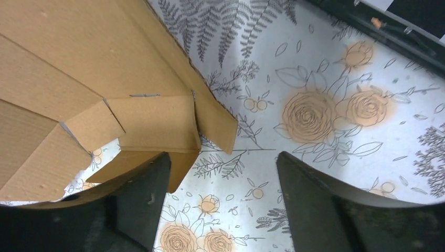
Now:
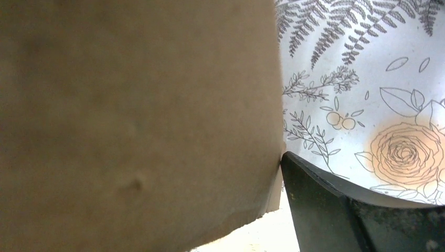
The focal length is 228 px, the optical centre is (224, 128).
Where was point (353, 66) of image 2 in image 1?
[252, 58]
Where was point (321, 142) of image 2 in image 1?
[246, 126]
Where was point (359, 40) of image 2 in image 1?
[249, 36]
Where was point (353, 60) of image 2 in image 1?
[250, 53]
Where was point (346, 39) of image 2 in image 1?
[240, 38]
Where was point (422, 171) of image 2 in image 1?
[322, 126]
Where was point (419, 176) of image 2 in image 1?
[321, 130]
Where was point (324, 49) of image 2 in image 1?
[226, 49]
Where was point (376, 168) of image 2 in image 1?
[292, 134]
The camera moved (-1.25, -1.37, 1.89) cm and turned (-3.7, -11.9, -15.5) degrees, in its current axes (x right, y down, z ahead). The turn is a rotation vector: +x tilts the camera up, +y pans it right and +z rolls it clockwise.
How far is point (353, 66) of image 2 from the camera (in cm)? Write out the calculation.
Same point in image 1: (252, 58)
Lens distortion: small
Without the rotation = (252, 58) rotated by (3.7, 11.9, 15.5) degrees = (324, 55)
Parallax in x = 324 − 353 = -29 px
Pixels from centre = 324 − 224 = 100 px
Depth = (focal length × move right − pixels from centre × move ahead) ÷ parallax = (228 × (-1.25) − 100 × 1.89) ÷ (-29) = (-285 − 189) ÷ (-29) = -474 ÷ (-29) = 16.3 cm
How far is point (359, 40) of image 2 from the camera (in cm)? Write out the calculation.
Same point in image 1: (249, 36)
Lens distortion: small
Without the rotation = (249, 36) rotated by (3.7, 11.9, 15.5) degrees = (328, 30)
Parallax in x = 328 − 359 = -31 px
Pixels from centre = 328 − 224 = 104 px
Depth = (focal length × move right − pixels from centre × move ahead) ÷ parallax = (228 × (-1.25) − 104 × 1.89) ÷ (-31) = (-285 − 196.56) ÷ (-31) = -481.56 ÷ (-31) = 15.5 cm
